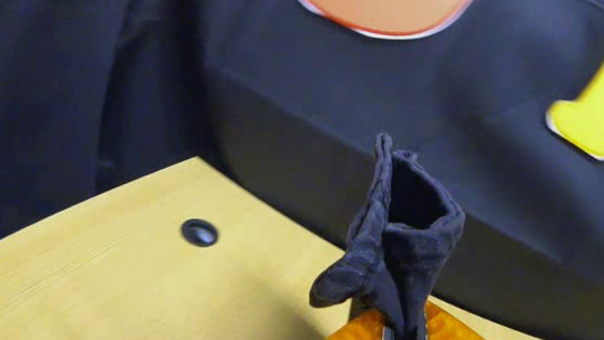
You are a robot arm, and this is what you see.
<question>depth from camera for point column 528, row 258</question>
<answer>About 39.1 cm</answer>
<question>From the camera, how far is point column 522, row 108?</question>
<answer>About 34.9 cm</answer>
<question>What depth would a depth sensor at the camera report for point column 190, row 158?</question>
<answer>About 62.3 cm</answer>
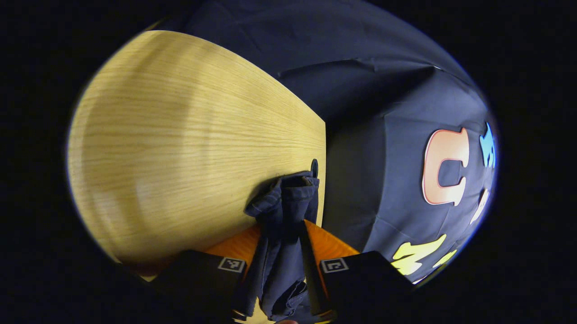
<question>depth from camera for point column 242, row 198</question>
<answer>About 11.1 cm</answer>
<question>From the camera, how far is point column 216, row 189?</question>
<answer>About 8.8 cm</answer>
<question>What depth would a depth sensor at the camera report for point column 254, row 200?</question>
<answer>About 12.0 cm</answer>
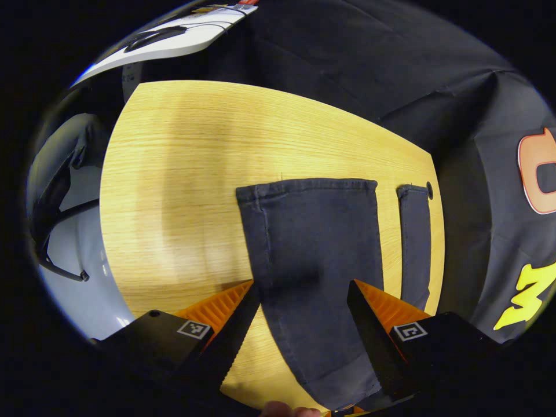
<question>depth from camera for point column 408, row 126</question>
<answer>About 52.0 cm</answer>
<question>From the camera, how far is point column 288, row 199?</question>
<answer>About 17.1 cm</answer>
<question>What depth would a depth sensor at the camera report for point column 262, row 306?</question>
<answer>About 15.0 cm</answer>
